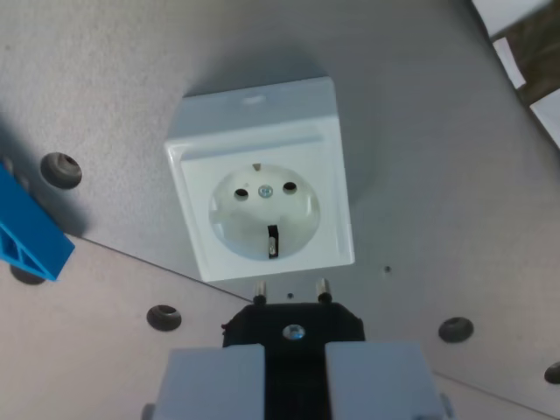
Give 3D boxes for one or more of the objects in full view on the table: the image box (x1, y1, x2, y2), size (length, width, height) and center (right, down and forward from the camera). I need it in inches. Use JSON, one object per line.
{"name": "white power socket", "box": [165, 78, 354, 282], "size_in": [2.3, 2.3, 2.0], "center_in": [-0.2, -0.5, 8.3]}

